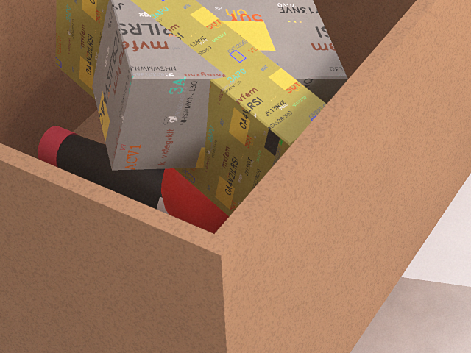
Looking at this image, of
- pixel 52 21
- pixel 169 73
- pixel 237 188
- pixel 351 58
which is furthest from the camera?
pixel 351 58

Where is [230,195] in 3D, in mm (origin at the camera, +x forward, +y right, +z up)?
(622, -3, -11)

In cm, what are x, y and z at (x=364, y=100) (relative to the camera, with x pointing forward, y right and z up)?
(56.4, 6.6, 3.9)

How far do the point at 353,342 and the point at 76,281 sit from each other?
0.736 feet

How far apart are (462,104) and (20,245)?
32.7cm

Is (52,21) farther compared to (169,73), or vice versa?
(52,21)

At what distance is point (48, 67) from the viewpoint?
0.82m

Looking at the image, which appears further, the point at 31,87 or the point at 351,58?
the point at 351,58

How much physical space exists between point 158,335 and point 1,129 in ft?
0.99

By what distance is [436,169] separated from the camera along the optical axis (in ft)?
2.42

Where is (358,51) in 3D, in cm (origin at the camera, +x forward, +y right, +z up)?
(88.9, 10.0, 10.1)

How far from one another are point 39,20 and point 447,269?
33.8 cm

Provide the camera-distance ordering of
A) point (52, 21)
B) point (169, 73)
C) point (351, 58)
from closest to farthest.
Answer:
point (169, 73) → point (52, 21) → point (351, 58)

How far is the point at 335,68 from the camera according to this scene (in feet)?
1.98

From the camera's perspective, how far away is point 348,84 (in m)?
0.56

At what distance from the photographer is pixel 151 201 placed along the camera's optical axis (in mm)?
746

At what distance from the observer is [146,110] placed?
580mm

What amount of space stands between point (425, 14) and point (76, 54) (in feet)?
0.68

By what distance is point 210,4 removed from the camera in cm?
61.5

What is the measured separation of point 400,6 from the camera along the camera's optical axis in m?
0.84

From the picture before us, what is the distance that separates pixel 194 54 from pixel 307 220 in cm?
10.9

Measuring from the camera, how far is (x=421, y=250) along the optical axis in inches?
30.42
